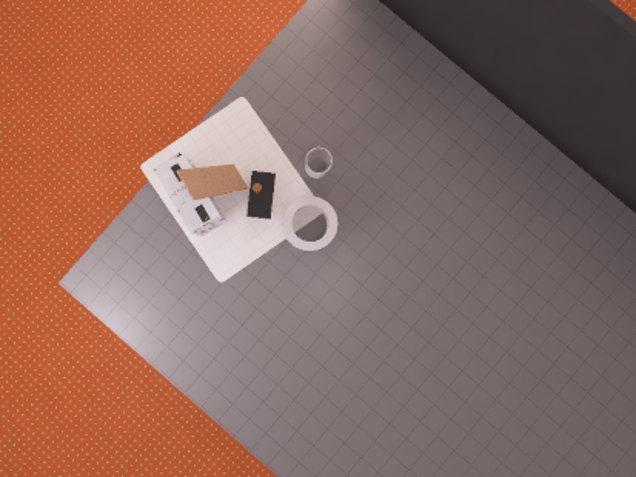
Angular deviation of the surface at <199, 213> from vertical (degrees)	90
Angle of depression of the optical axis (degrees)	85
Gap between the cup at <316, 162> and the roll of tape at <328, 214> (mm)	43
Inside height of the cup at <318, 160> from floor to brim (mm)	77
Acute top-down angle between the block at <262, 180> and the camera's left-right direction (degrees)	84
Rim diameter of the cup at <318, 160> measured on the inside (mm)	48
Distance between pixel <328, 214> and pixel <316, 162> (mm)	125
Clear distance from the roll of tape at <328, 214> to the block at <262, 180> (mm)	27
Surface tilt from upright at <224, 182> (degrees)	25
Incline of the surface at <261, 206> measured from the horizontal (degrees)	1
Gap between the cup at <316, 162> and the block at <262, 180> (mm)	64
